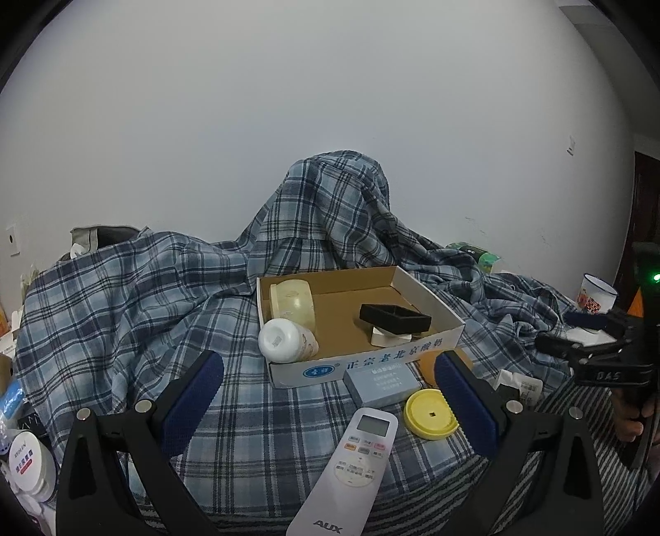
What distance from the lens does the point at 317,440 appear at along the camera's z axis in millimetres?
186

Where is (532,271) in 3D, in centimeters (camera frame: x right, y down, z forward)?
(88.4, -3.1, 84.4)

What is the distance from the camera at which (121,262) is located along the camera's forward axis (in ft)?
0.923

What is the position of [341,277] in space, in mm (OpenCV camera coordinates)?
(20, -2, 413)

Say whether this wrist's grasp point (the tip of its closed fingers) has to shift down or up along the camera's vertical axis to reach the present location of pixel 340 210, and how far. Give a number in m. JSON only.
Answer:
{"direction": "up", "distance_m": 0.138}

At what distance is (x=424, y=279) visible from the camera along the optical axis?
17.20 inches

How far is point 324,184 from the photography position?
0.356 meters

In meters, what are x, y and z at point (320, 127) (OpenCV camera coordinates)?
(-0.019, -0.305, 0.448)

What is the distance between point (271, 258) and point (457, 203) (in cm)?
52.6

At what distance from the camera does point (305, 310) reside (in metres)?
0.273

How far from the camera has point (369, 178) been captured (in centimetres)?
37.6

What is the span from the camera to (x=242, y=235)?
0.455 metres

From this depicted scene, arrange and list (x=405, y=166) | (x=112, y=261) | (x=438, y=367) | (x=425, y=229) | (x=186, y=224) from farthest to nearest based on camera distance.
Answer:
(x=425, y=229), (x=405, y=166), (x=186, y=224), (x=112, y=261), (x=438, y=367)

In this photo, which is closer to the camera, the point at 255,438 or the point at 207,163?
the point at 255,438

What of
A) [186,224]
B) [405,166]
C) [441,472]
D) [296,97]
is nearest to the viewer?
[441,472]

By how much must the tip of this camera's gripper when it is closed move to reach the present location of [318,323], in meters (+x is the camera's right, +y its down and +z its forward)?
(-0.015, 0.027, 0.214)

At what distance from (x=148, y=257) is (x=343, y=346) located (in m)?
0.318

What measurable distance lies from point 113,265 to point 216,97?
14.17 inches

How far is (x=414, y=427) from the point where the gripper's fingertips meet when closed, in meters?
0.136

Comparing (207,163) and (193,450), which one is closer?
(193,450)

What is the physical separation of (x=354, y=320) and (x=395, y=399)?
15.0 centimetres

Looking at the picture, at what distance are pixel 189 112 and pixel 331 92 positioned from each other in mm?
290

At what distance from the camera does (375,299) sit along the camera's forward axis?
40.7 cm

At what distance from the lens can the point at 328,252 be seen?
16.16 inches

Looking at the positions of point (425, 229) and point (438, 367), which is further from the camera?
point (425, 229)

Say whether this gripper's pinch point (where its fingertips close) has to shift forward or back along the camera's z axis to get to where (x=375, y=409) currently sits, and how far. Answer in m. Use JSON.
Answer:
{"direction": "forward", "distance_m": 0.075}

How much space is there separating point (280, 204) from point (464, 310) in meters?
0.333
